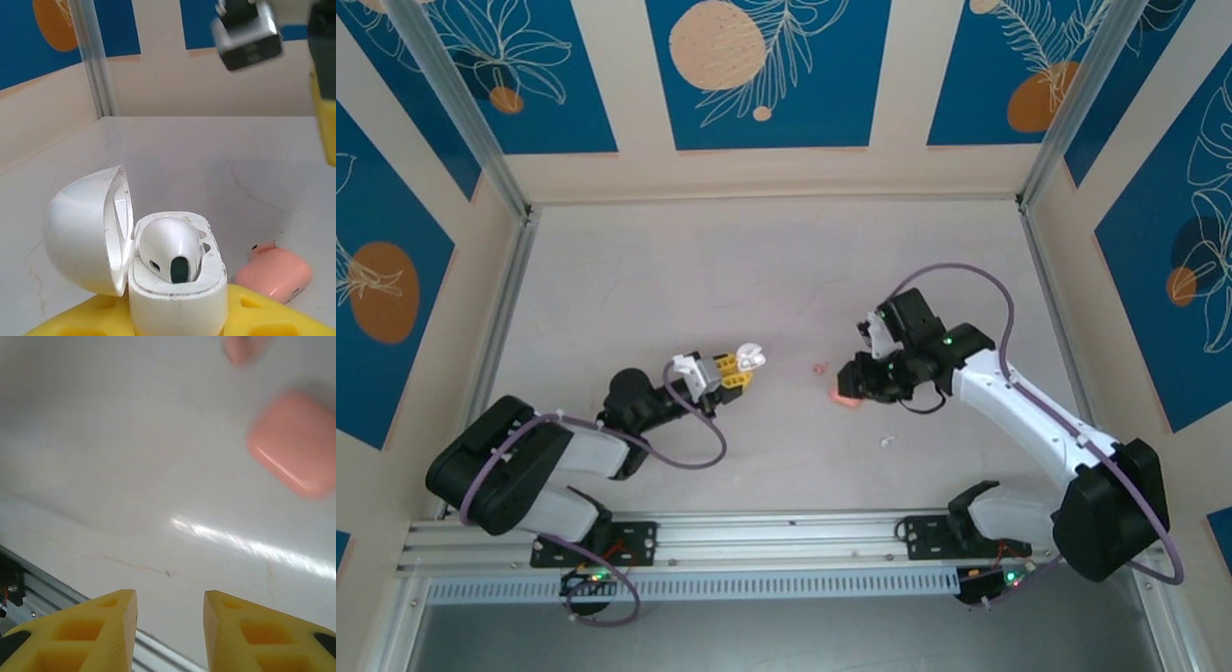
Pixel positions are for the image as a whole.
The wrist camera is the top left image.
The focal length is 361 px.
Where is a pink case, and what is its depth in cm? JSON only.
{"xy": [276, 276], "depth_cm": 28.3}
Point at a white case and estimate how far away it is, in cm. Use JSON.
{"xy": [177, 322], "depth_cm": 6.5}
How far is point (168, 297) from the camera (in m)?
0.064
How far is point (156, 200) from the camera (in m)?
0.461
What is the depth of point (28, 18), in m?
0.692
